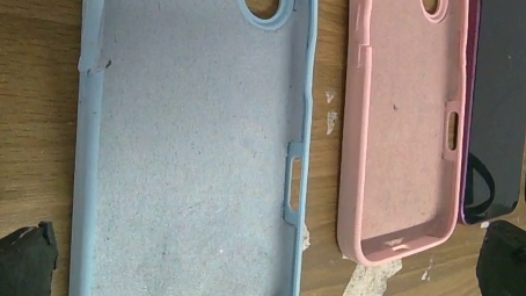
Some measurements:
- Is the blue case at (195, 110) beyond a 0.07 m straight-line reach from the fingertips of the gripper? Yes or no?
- No.
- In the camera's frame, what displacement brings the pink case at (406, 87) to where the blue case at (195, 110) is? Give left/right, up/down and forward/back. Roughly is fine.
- Left: 0.09 m; down: 0.01 m; back: 0.07 m.
